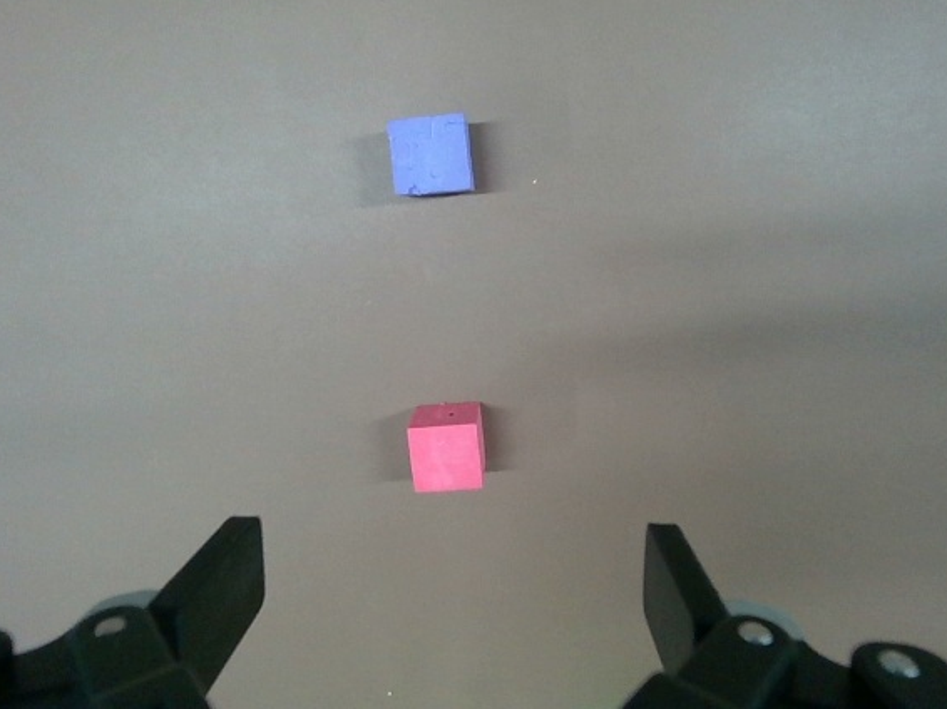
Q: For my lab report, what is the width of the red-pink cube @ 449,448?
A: Approximately 6.4 cm.
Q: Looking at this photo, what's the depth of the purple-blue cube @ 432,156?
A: Around 51.0 cm.
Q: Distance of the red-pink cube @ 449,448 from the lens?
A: It's 55.2 cm away.
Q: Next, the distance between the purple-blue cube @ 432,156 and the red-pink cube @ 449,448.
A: Around 24.3 cm, point to point.
